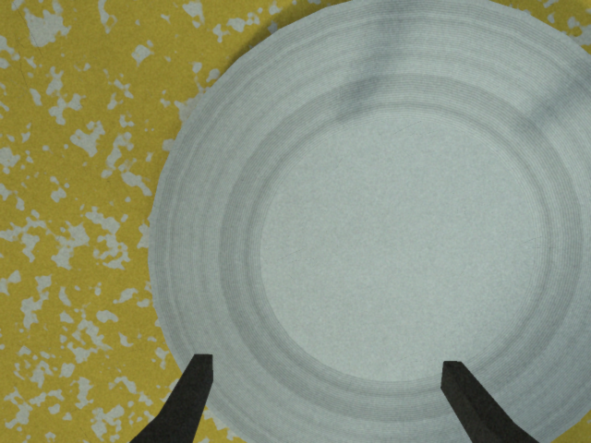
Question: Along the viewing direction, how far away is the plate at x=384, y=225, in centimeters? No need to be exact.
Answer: 22 centimeters

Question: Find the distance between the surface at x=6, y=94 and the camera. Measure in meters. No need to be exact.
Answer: 0.22 meters

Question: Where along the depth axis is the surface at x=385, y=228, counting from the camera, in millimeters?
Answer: 222 millimeters

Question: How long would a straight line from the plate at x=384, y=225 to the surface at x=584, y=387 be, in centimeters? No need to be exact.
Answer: 13 centimeters

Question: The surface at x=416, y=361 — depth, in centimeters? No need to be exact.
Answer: 24 centimeters

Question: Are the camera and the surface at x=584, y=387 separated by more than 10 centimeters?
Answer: yes

